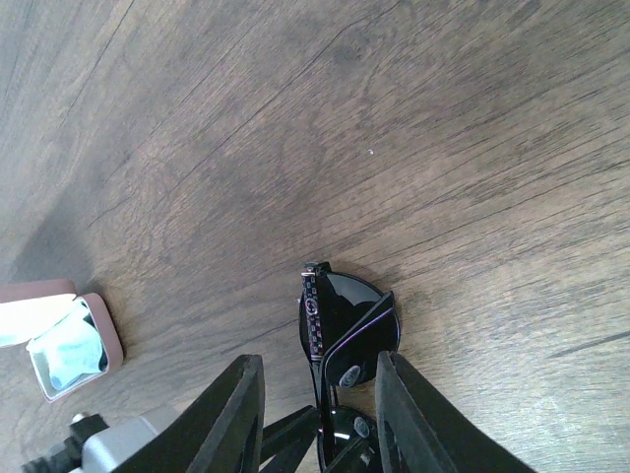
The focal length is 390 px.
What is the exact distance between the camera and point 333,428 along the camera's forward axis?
7.50 inches

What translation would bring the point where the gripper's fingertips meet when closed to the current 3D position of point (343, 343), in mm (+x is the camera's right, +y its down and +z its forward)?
(12, 15, 83)

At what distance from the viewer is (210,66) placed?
8.71 inches

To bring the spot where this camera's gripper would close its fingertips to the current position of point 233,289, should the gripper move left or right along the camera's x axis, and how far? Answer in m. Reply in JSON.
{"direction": "left", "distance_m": 0.051}

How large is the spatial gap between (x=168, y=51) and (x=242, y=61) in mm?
64

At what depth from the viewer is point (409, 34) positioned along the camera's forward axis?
6.19 inches

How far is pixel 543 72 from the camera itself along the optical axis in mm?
134

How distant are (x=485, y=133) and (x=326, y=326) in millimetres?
107

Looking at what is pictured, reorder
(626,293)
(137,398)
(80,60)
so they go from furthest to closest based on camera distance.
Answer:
1. (137,398)
2. (80,60)
3. (626,293)

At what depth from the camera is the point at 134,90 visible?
26.4cm

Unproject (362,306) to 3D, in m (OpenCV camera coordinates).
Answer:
(0.023, 0.033, 0.180)

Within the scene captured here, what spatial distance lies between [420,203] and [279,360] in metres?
0.126

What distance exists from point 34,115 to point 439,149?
1.222 ft

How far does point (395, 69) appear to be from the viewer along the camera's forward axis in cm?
16.3

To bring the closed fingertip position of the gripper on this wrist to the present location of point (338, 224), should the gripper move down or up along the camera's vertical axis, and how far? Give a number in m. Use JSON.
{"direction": "up", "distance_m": 0.040}

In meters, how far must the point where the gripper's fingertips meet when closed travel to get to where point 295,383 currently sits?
0.139

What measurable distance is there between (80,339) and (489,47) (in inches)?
14.72

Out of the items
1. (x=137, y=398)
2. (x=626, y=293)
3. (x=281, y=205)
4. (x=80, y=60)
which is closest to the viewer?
(x=626, y=293)

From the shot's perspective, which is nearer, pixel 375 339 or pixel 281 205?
pixel 375 339

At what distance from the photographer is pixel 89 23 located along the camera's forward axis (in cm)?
28.1

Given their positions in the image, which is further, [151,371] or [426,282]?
[151,371]

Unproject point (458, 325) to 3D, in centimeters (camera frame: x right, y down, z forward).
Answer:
(6.3, 3.9, 16.6)

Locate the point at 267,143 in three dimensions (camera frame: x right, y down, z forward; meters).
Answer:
(-0.025, -0.050, 0.207)

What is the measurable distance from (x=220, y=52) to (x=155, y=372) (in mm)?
244

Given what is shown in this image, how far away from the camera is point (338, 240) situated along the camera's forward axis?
192 millimetres

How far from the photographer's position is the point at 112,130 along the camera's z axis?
0.936ft

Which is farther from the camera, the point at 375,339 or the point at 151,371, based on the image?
the point at 151,371
